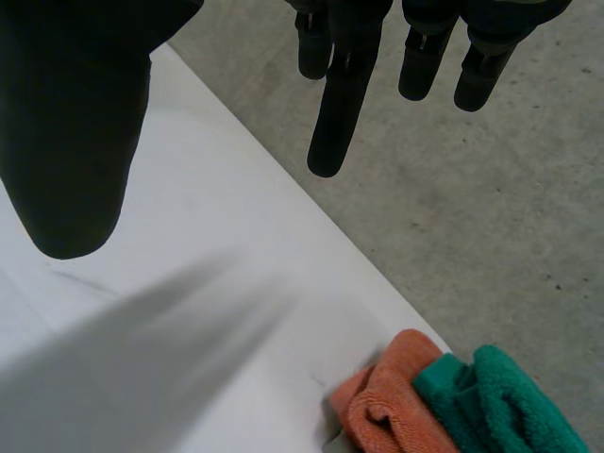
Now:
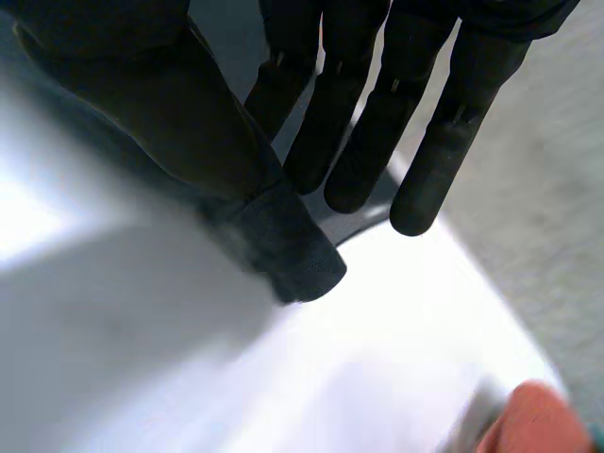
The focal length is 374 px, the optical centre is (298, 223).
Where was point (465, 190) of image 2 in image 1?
[358, 208]
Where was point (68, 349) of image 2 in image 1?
[67, 298]
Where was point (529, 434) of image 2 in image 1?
[396, 351]
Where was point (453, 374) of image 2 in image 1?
[354, 338]
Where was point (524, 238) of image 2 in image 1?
[406, 241]
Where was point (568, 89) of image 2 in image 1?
[415, 126]
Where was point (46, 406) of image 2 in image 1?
[59, 328]
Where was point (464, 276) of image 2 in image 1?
[364, 275]
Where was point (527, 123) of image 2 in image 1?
[392, 152]
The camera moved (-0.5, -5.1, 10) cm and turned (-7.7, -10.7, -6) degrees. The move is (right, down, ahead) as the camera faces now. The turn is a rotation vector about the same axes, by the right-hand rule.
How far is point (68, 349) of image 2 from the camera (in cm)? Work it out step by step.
Match in image 1: (67, 298)
Lens distortion: small
Without the rotation = (67, 298) rotated by (7.7, 10.7, 6) degrees = (153, 224)
Shift in y = 224 − 349 = -125 px
Pixels from centre = 224 − 223 = 1 px
Depth = (focal length × move down − pixels from centre × move ahead) ÷ shift = (374 × (-5.1) − 1 × 10) ÷ (-125) = (-1907.4 − 10) ÷ (-125) = -1917.4 ÷ (-125) = 15.3 cm
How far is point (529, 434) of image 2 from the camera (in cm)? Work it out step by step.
Match in image 1: (396, 351)
Lens distortion: small
Without the rotation = (396, 351) rotated by (7.7, 10.7, 6) degrees = (458, 317)
Shift in y = 317 − 434 = -117 px
Pixels from centre = 317 − 223 = 94 px
Depth = (focal length × move down − pixels from centre × move ahead) ÷ shift = (374 × (-5.1) − 94 × 10) ÷ (-117) = (-1907.4 − 940) ÷ (-117) = -2847.4 ÷ (-117) = 24.3 cm
